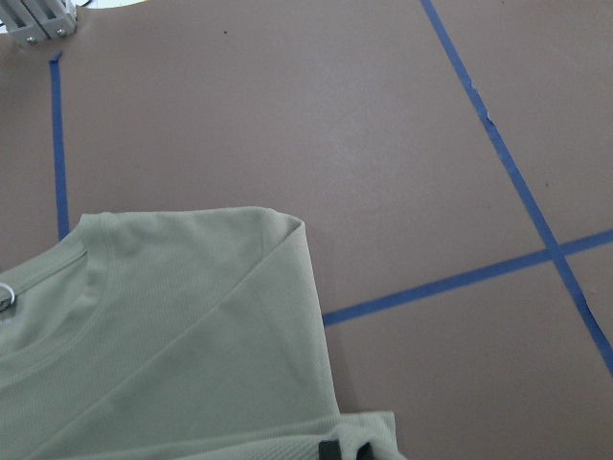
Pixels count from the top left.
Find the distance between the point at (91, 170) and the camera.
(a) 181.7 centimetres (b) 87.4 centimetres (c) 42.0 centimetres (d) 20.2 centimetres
c
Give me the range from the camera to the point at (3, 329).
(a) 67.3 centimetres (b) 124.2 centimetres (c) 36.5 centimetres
c
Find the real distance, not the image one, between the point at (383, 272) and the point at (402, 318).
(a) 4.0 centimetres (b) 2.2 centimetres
a
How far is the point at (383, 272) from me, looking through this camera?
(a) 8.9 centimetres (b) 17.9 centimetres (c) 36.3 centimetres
c
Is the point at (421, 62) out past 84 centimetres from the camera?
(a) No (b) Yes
a
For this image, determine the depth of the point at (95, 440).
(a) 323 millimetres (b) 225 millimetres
a
